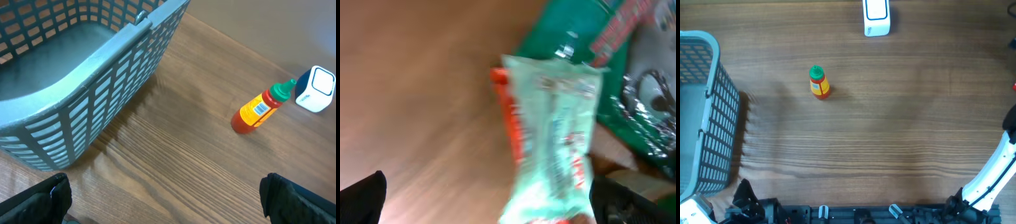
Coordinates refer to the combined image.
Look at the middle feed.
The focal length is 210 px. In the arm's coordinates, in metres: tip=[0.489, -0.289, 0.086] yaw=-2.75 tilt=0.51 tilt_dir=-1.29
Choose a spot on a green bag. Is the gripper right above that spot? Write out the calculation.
Green bag: at (647, 74)
Where the gripper would land: (481, 154)
Offset right in the picture ≈ 0.151 m
Offset up in the picture ≈ 0.072 m
Picture right, in the arm's axes = (cos(yaw), sin(yaw)) = (cos(-2.75), sin(-2.75)) = (-0.924, -0.382)
Picture up, in the arm's axes = (-sin(yaw), cos(yaw)) = (0.382, -0.924)
Move = offset right * picture right + offset up * picture up = 0.151 * (-0.924, -0.382) + 0.072 * (0.382, -0.924) = (-0.112, -0.124) m
Goal = tip + move = (0.489, -0.289) + (-0.112, -0.124) = (0.377, -0.413) m
Distance to move = sqrt((-0.112)^2 + (-0.124)^2) = 0.167 m
Lined up (within 0.02 m)? 0.167 >= 0.02, so no
